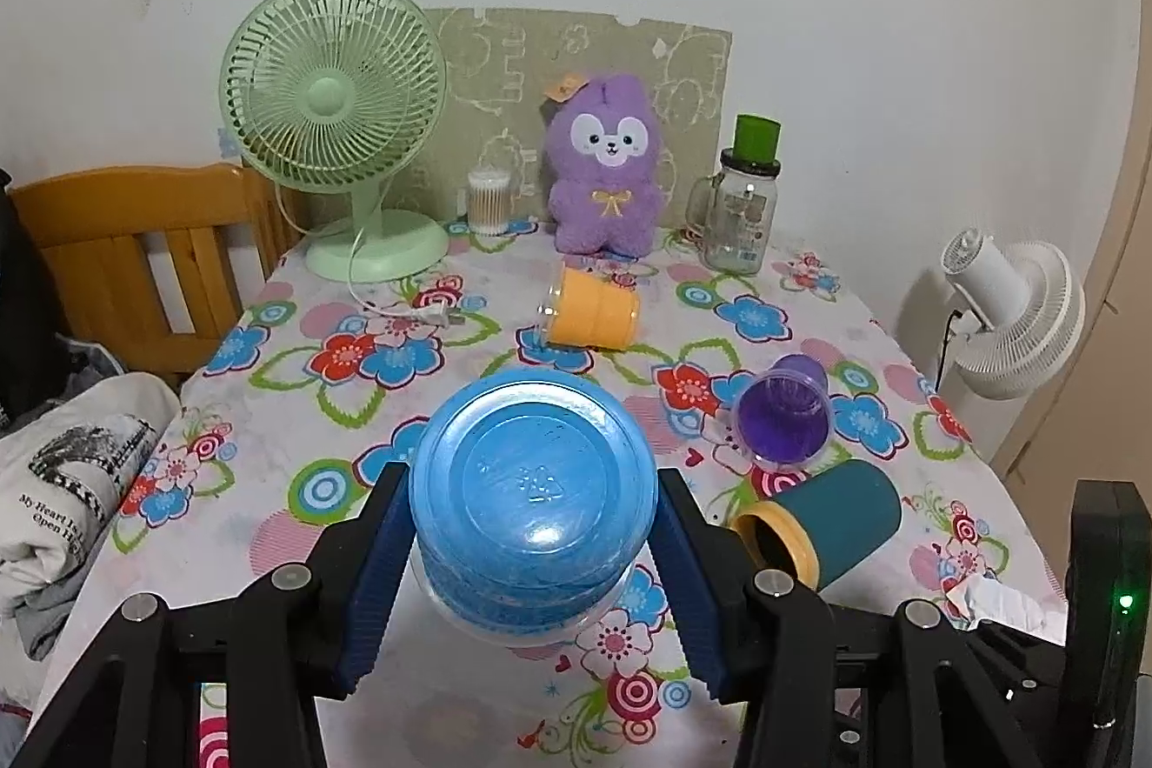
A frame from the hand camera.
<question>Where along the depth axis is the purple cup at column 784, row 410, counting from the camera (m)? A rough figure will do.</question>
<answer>0.40 m</answer>
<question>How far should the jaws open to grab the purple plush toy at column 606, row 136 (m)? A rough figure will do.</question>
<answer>0.12 m</answer>
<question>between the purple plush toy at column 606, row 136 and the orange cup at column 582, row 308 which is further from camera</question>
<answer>The purple plush toy</answer>
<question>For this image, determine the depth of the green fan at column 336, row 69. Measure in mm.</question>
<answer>404 mm</answer>
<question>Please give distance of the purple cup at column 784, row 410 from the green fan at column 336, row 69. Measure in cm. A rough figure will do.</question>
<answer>48 cm</answer>
